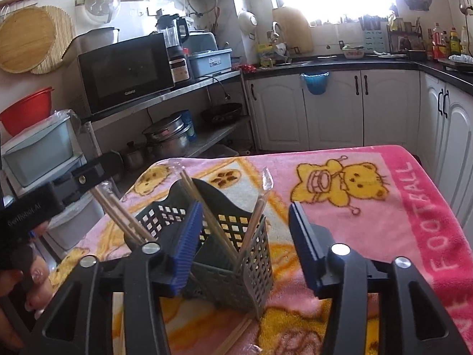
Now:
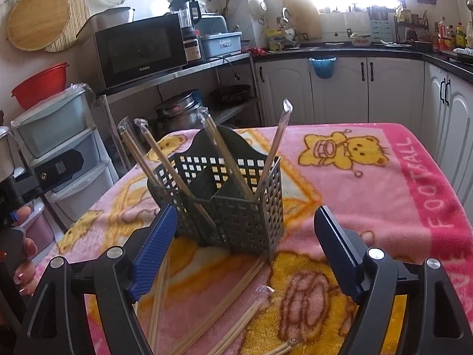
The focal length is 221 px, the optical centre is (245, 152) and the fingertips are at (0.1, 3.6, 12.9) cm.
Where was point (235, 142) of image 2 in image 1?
[214, 196]
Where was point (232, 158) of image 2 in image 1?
[211, 215]
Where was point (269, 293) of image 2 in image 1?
[257, 352]
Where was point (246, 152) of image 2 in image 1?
[226, 208]
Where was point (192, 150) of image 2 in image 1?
[169, 199]
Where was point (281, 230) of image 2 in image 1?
[270, 284]
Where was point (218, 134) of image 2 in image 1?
[192, 188]
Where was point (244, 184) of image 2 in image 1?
[227, 241]
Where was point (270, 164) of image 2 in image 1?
[254, 224]
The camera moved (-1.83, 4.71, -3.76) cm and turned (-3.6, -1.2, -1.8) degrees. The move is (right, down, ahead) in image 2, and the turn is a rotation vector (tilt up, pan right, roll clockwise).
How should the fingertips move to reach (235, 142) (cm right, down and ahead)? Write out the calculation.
Match in image 1: (214, 196)
Lens distortion: small
Corrected for the turn = (214, 196) rotated by (3.6, 1.2, 1.8) degrees = (218, 181)
Shift in y = 181 - 142 = 39 px
Pixels from centre = 181 - 152 = 29 px
Depth = (focal length * move down - pixels from centre * move ahead) / shift = (221 * 4.71 - 29 * (-3.76)) / 39 = (1040.91 - (-109.04)) / 39 = 1149.95 / 39 = 29.5 cm
Right of the camera = (x - centre x) * depth / focal length = (235 - 245) * 29.5 / 221 = -1.3 cm
Down from the camera = (y - centre y) * depth / focal length = (142 - 152) * 29.5 / 221 = -1.3 cm
From the fingertips = (right, down, depth) - fingertips = (-1.3, -1.3, 29.5) - (0.1, 3.6, 12.9) = (-1.4, -4.9, 16.6) cm
Would closing now pinch that exact spot? no
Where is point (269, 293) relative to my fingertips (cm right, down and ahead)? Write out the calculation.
Match in image 1: (257, 352)
Lens distortion: too large to triangulate
Depth by eye: about 22.4 cm
Right of the camera: about 2.9 cm
Down from the camera: about 16.9 cm
From the fingertips = (right, down, depth) - fingertips = (2.9, 16.9, 22.4) - (0.1, 3.6, 12.9) = (2.8, 13.3, 9.5) cm
Would closing now pinch that exact spot? no
